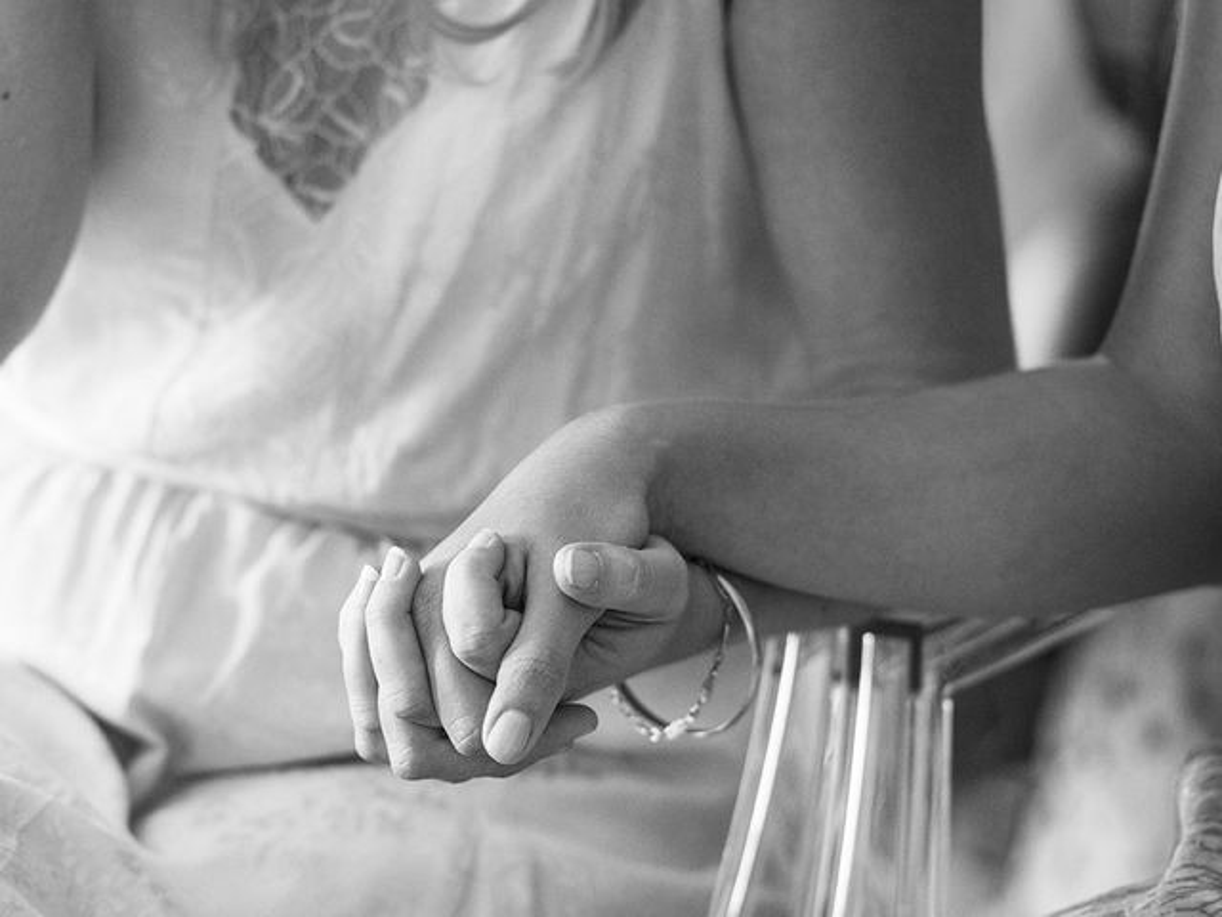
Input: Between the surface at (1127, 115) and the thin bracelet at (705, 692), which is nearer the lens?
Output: The thin bracelet at (705, 692) is nearer the lens.
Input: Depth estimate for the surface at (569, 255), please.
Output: Estimated at 1034 mm.
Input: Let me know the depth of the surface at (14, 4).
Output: 963 mm, roughly.
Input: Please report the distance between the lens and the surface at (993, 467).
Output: Roughly 969 mm from the viewpoint.
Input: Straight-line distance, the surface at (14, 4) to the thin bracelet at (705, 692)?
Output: That's roughly 313 mm.
